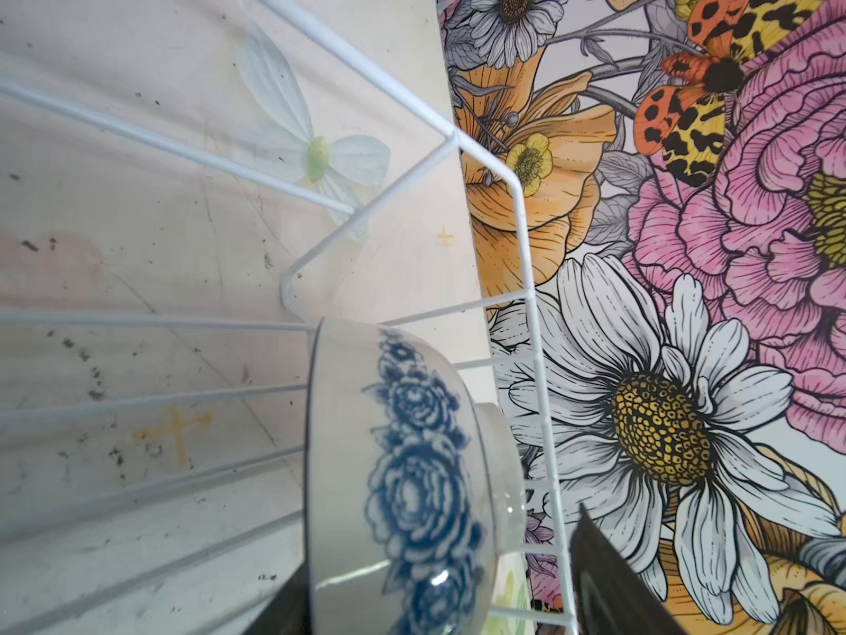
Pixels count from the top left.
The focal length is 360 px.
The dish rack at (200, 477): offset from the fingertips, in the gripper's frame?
left: 10.7 cm, down: 2.6 cm and forward: 4.6 cm
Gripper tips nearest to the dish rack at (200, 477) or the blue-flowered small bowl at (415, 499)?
blue-flowered small bowl
